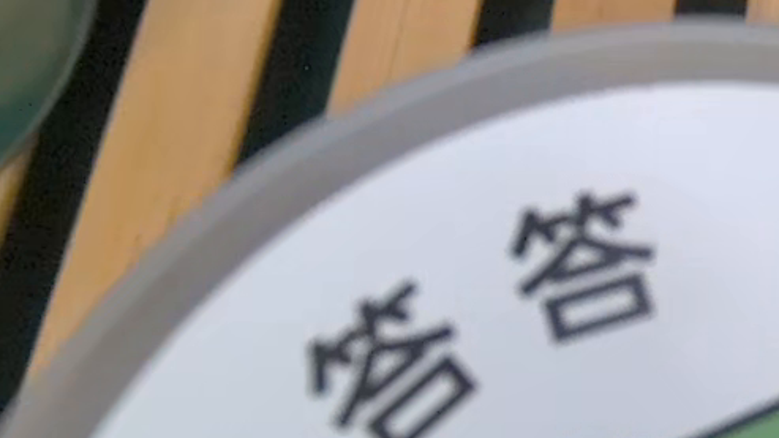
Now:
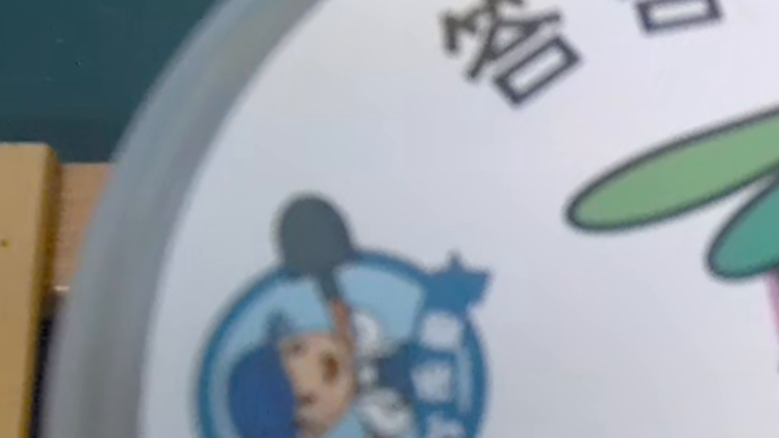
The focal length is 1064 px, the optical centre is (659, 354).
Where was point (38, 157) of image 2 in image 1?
out of view
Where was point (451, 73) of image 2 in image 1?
moved
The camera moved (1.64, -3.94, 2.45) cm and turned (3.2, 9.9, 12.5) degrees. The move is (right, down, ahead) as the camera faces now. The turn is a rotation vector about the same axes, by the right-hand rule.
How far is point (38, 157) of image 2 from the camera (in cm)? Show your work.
Same point in image 1: out of view, so can't triangulate
Depth ≈ 15.3 cm
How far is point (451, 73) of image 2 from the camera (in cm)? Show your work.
Same point in image 1: it moved, so can't triangulate
Depth ≈ 8.0 cm
